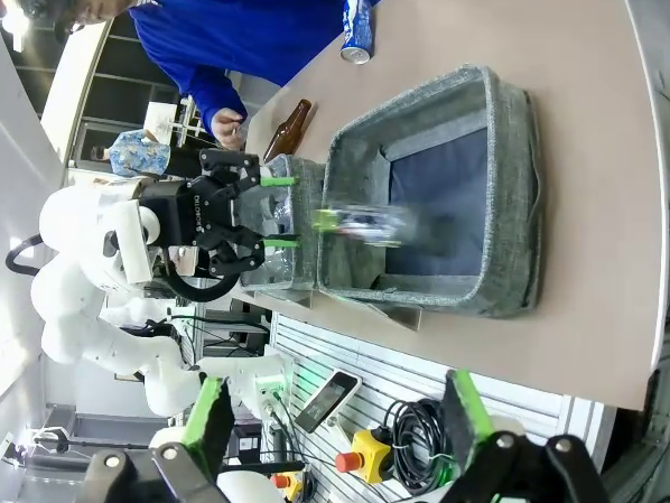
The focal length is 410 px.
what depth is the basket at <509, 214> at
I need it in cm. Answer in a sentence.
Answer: It's roughly 31.5 cm from the lens.
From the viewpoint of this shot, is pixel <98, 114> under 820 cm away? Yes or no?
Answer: yes
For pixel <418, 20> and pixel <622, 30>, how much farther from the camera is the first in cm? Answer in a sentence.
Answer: It's 27.9 cm deeper.
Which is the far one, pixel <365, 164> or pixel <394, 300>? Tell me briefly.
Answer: Probably pixel <365, 164>.
